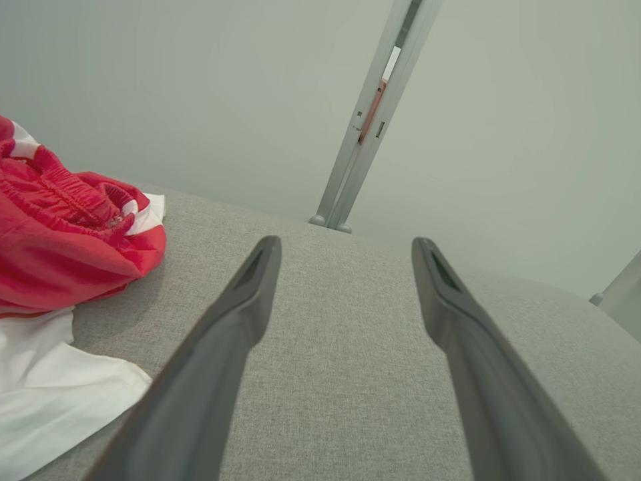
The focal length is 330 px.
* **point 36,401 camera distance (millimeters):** 173
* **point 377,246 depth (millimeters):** 505
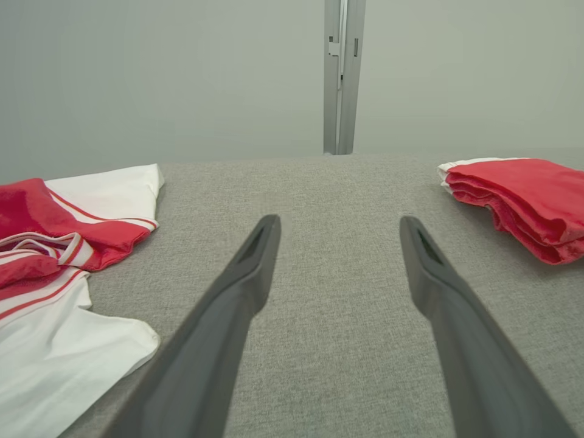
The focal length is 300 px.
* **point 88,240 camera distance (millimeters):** 260
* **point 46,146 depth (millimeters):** 720
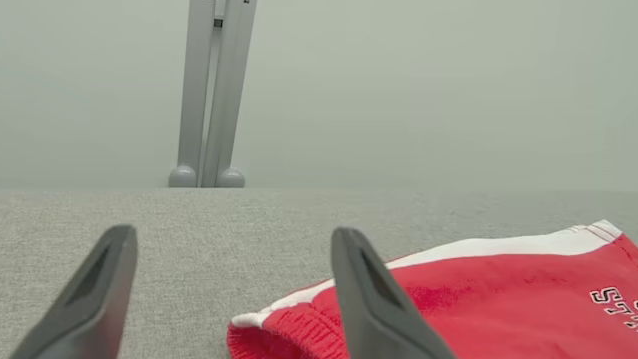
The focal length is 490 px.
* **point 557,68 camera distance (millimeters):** 842
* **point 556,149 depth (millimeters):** 930
